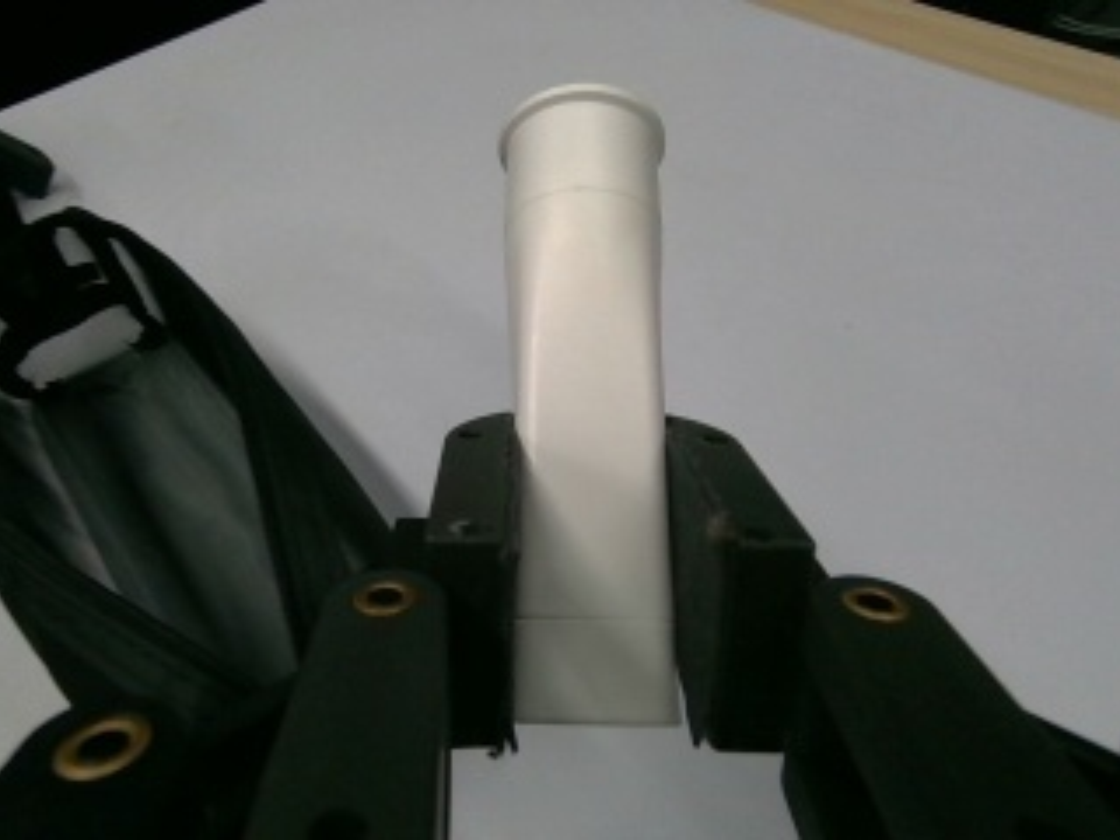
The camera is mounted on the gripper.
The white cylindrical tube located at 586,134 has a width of 0.8 in.
